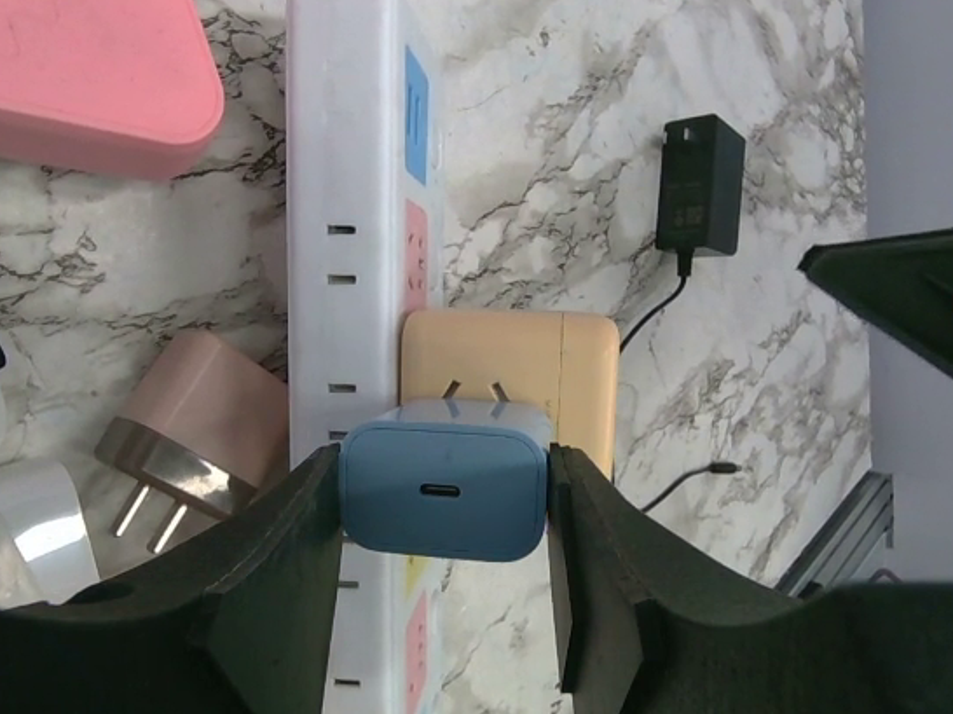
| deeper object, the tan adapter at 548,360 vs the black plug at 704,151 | the black plug |
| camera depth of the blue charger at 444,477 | 14 centimeters |
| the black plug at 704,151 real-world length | 7 centimeters |
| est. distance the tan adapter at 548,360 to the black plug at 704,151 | 25 centimeters |
